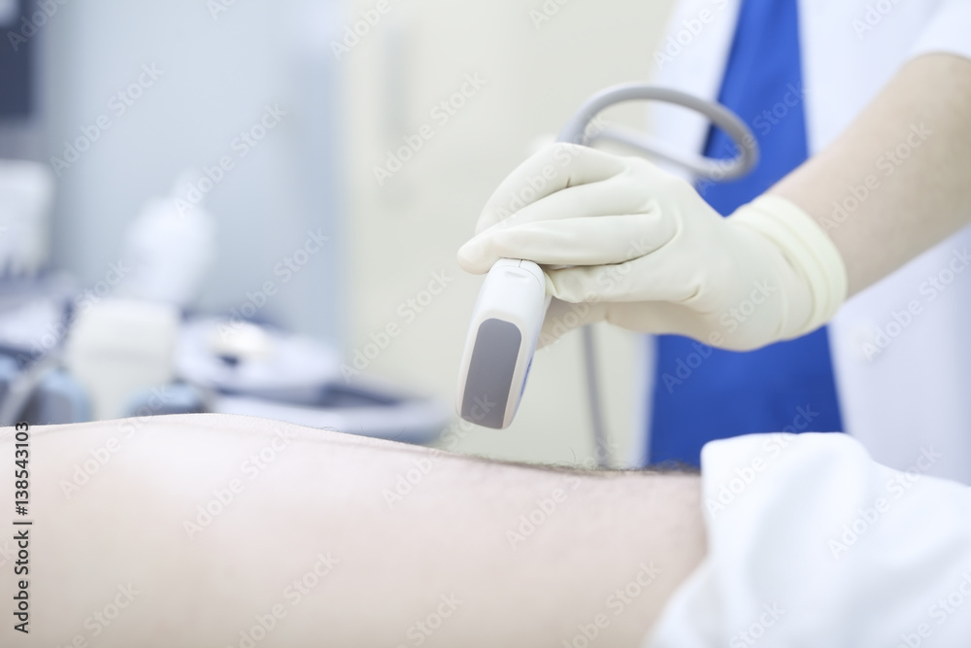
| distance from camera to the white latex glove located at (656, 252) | 0.479 m |
